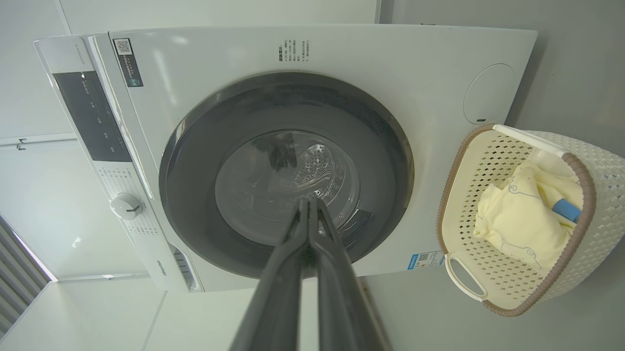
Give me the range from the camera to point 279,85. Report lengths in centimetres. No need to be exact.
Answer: 34
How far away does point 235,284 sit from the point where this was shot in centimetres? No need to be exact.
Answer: 60
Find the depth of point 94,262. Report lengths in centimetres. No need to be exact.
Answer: 109
